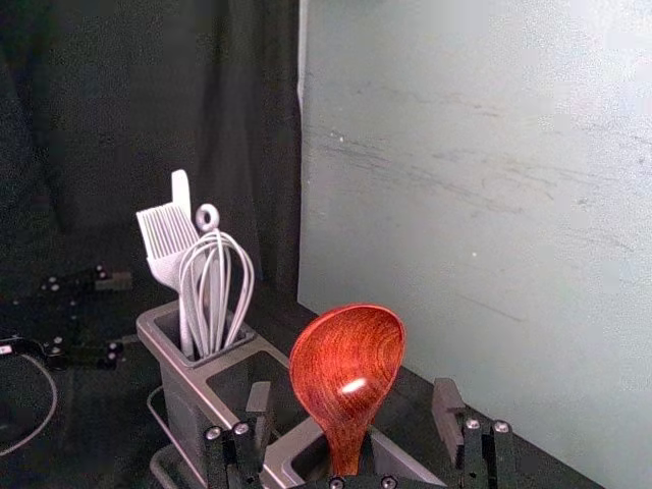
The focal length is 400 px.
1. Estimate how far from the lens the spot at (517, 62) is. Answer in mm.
578 mm
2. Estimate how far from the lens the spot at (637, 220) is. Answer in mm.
540 mm
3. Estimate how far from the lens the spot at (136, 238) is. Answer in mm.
761 mm
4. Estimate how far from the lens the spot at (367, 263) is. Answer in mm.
884 mm
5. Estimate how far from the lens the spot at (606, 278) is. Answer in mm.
584 mm
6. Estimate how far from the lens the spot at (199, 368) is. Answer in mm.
249 mm
